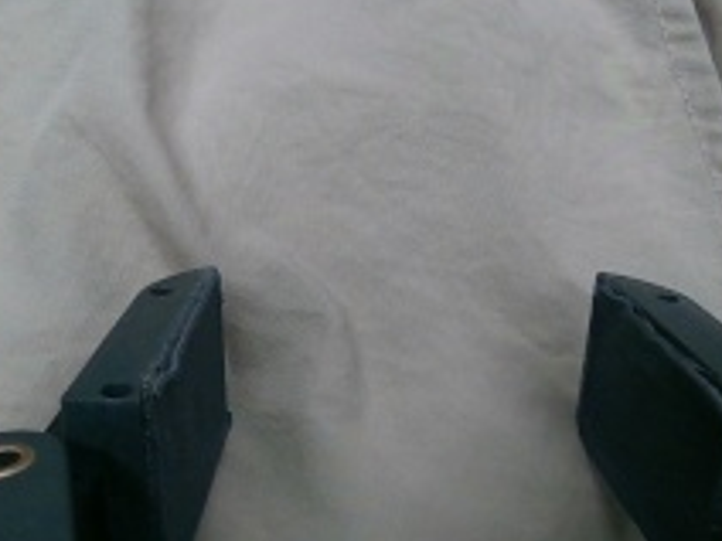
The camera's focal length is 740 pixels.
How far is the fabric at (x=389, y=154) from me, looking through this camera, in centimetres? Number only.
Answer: 14.8
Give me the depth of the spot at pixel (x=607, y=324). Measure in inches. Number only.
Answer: 3.8
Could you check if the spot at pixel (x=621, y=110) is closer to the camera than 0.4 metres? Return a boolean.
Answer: true
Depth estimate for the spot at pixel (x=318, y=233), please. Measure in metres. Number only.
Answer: 0.137
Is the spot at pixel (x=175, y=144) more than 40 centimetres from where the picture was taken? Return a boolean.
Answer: false
